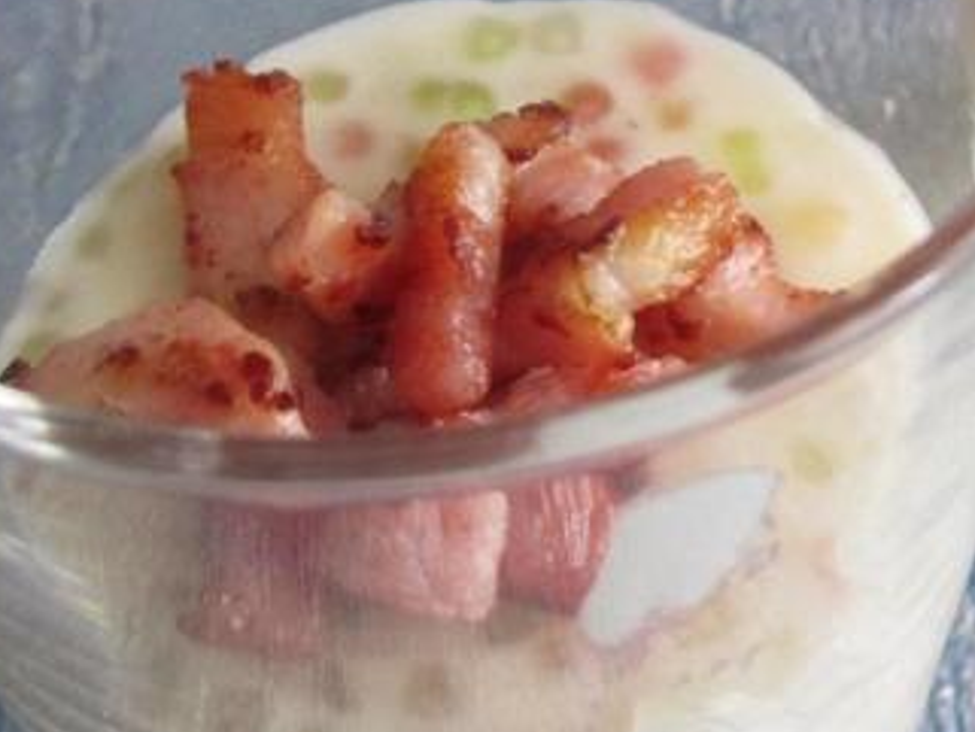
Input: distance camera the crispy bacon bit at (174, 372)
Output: The depth of the crispy bacon bit at (174, 372) is 30.3 cm.
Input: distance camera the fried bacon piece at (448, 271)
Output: The depth of the fried bacon piece at (448, 271) is 31.5 cm.
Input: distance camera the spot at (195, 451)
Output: The depth of the spot at (195, 451) is 26.4 cm.
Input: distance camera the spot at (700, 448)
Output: The depth of the spot at (700, 448) is 27.0 cm.
